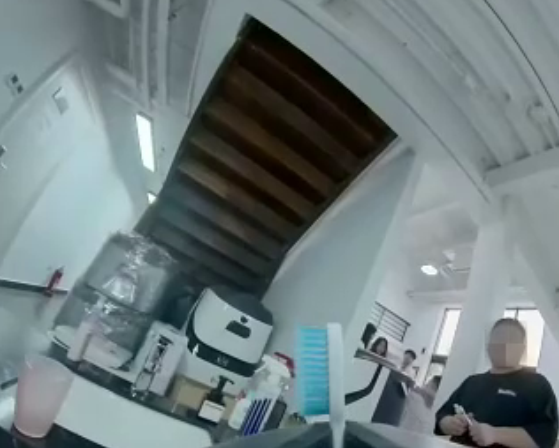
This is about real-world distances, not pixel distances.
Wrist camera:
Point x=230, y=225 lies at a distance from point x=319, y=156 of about 1.0 meters.
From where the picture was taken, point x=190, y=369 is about 1.4 meters away.
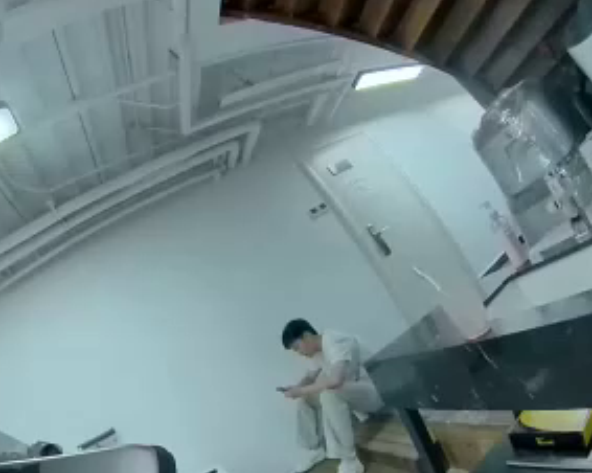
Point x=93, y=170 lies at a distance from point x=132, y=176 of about 0.4 meters.
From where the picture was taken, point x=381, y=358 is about 0.8 meters away.
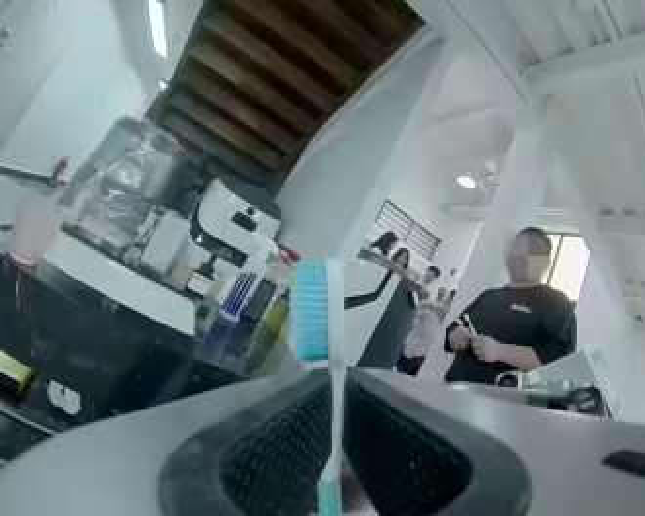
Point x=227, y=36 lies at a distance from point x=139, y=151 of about 1.1 meters.
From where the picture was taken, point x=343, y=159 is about 1.8 meters away.
